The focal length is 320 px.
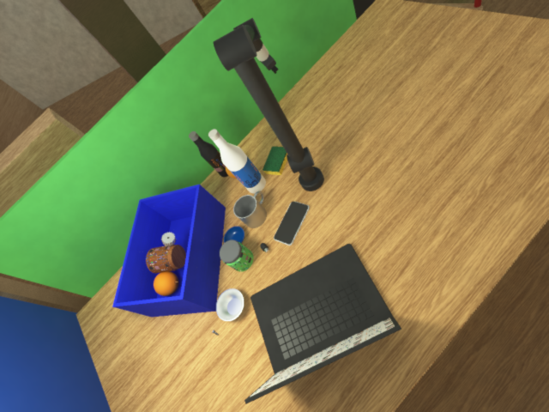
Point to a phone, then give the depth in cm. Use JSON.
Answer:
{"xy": [291, 223], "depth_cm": 104.8}

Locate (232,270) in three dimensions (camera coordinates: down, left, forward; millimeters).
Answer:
(215, 141, 1064)

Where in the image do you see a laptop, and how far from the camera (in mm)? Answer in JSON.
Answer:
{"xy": [319, 317], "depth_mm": 869}

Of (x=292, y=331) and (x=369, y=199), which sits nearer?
(x=292, y=331)

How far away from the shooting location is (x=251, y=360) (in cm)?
89.9

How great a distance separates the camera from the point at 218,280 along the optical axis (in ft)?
3.492

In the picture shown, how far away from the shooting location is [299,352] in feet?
2.778

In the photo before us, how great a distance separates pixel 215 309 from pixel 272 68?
86.7 cm

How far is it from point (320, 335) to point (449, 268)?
0.371 meters

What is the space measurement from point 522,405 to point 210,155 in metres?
1.436

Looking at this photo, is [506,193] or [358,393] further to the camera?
[506,193]

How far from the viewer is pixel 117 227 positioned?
4.510 ft

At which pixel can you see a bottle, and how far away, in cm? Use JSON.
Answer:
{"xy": [238, 164], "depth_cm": 103.8}

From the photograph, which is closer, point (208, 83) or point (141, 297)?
point (141, 297)

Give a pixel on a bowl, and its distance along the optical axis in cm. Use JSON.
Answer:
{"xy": [230, 305], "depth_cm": 100.2}

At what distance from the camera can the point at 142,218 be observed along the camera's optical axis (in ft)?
3.754

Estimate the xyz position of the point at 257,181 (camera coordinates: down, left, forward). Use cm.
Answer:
(-8.7, 5.9, 113.7)

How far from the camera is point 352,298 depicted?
85.6 cm

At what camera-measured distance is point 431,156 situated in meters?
0.969

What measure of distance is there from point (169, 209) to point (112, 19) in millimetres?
1279

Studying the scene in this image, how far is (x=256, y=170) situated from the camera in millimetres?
1118
